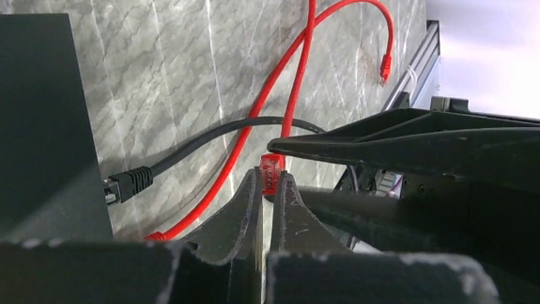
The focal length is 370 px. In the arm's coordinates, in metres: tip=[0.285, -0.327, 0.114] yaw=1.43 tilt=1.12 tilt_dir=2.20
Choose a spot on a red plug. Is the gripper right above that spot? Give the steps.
Red plug: pixel (267, 171)
Spot straight below the gripper: (131, 147)
Error right in the picture ≈ -0.004 m
Error up in the picture ≈ 0.005 m, after correcting for the viewing angle (in raw pixels, the point is below the landing spot)
Picture right, in the arm's axes = (cos(yaw), sin(yaw)) = (cos(1.43), sin(1.43)) = (0.140, 0.990)
Picture up, in the arm's axes = (-sin(yaw), cos(yaw)) = (-0.990, 0.140)
Move = error right · picture right + error up · picture up = -0.004 · (0.140, 0.990) + 0.005 · (-0.990, 0.140) = (-0.006, -0.003) m
Goal = tip + move = (0.285, -0.327) + (-0.006, -0.003) = (0.279, -0.330) m
Length of the move = √((-0.006)² + (-0.003)²) = 0.007 m
Lined up (within 0.02 m)? 0.007 < 0.02, so yes
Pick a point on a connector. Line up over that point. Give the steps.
Connector: pixel (123, 185)
Spot straight below the gripper: (131, 147)
Error right in the picture ≈ -0.015 m
Error up in the picture ≈ -0.015 m
Picture right, in the arm's axes = (cos(yaw), sin(yaw)) = (cos(1.43), sin(1.43)) = (0.140, 0.990)
Picture up, in the arm's axes = (-sin(yaw), cos(yaw)) = (-0.990, 0.140)
Move = error right · picture right + error up · picture up = -0.015 · (0.140, 0.990) + (-0.015) · (-0.990, 0.140) = (0.013, -0.017) m
Goal = tip + move = (0.285, -0.327) + (0.013, -0.017) = (0.298, -0.344) m
Length of the move = √(0.013² + (-0.017)²) = 0.021 m
Lined up to begin with (within 0.02 m)? 0.021 ≥ 0.02, so no
